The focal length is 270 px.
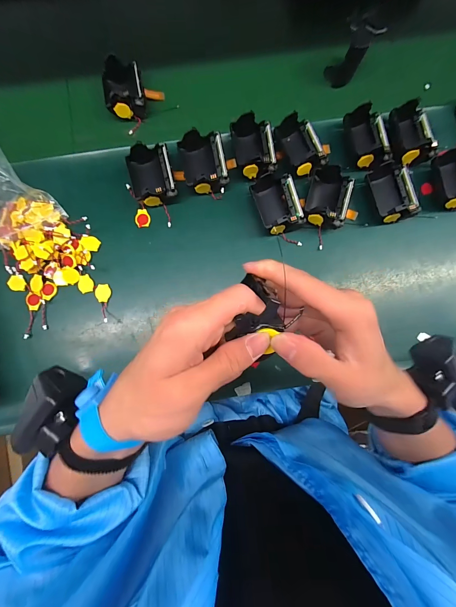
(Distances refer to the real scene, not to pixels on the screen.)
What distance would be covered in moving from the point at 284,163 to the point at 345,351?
0.917 ft

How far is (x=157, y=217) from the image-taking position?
14.77 inches

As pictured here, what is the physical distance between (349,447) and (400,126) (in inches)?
16.56

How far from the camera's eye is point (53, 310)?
36.2 cm

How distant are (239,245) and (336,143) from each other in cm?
20.1

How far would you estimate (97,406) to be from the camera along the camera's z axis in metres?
0.18

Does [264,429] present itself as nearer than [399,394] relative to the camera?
No

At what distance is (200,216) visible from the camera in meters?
0.37

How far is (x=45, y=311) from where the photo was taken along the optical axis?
36.3cm

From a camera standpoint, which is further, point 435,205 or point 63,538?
point 435,205

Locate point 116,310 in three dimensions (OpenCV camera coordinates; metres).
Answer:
(-0.148, 0.009, 0.365)

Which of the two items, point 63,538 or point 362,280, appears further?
point 362,280

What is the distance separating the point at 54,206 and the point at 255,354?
0.34 m

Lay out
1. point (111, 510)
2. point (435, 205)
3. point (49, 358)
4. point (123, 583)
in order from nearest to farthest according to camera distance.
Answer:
point (123, 583)
point (111, 510)
point (49, 358)
point (435, 205)

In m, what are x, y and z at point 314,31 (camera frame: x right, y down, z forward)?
(0.138, -0.436, 0.439)

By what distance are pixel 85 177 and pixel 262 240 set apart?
25.8 cm

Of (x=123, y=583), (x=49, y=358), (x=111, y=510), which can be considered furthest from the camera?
(x=49, y=358)

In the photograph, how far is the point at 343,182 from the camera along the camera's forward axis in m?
0.37

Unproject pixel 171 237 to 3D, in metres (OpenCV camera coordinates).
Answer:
(-0.078, -0.090, 0.374)

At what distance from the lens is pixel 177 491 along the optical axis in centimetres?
30.0

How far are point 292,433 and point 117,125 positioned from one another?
1.614ft

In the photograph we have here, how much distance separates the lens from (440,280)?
37.6cm

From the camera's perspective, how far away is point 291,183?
0.36m
